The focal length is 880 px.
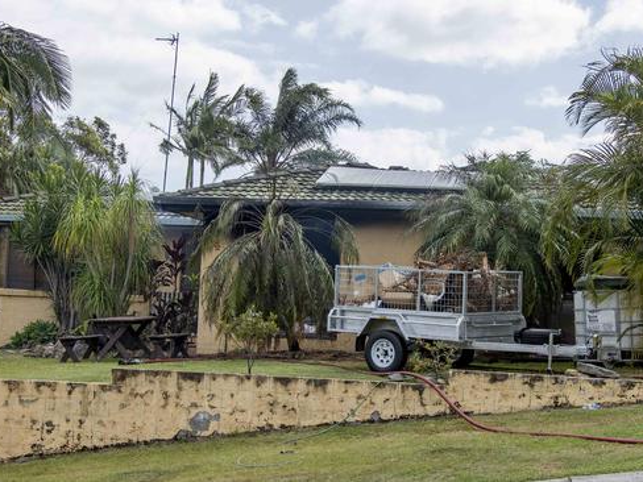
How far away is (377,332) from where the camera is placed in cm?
1285

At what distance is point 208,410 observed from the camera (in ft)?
36.5

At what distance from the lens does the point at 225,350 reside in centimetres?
1660

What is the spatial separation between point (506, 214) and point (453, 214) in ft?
3.02

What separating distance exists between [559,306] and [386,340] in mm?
4710

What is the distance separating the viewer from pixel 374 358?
1286 centimetres

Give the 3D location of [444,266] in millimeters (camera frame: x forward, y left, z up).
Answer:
(13351, -1864, -389)

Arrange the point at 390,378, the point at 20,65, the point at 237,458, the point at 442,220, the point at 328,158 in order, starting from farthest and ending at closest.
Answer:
the point at 328,158, the point at 20,65, the point at 442,220, the point at 390,378, the point at 237,458

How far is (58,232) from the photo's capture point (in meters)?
17.6

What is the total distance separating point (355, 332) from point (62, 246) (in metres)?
7.83

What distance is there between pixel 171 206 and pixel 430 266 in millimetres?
6369

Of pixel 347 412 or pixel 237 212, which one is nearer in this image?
pixel 347 412

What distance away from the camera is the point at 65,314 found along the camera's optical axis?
1948 cm

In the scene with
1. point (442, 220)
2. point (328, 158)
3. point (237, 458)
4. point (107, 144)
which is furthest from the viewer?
point (107, 144)

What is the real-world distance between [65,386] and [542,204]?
8.53 metres

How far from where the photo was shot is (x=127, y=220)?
17064 millimetres

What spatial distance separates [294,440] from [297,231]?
5.73m

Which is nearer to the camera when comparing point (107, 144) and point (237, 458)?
point (237, 458)

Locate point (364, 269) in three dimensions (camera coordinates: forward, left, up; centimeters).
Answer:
(1332, -65, -43)

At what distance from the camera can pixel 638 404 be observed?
33.6 ft

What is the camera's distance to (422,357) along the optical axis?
41.0 feet

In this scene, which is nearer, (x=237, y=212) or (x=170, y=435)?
(x=170, y=435)

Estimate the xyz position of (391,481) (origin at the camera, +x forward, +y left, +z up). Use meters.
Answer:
(7.49, -0.60, -2.04)
